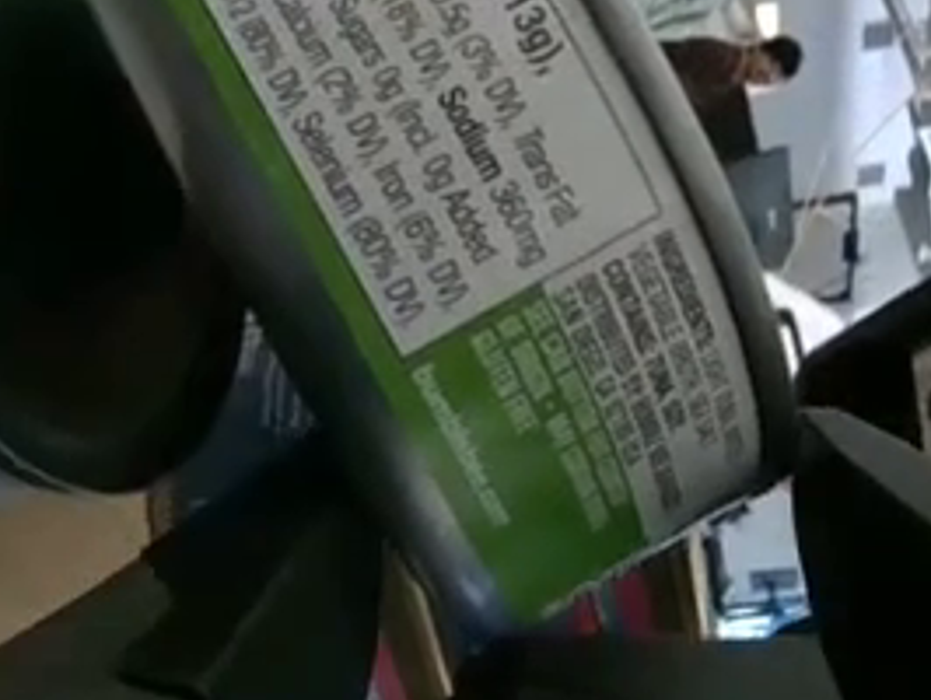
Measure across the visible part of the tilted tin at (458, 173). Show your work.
Physical size ≈ 3.6 cm
Edges: (247, 291), (665, 58)
Size in pixels = sqrt((665 - 247)^2 + (291 - 58)^2) = 479 px
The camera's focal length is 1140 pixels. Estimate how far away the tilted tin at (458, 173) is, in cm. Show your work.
Depth = focal length * physical size / size in pixels = 1140 * 3.6 / 479 = 8.6 cm
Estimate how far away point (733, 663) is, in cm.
12.5
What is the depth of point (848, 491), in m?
0.088
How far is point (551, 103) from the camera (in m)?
0.084
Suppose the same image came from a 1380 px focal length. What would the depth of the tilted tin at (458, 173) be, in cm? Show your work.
Depth = focal length * physical size / size in pixels = 1380 * 3.6 / 479 = 10.4 cm
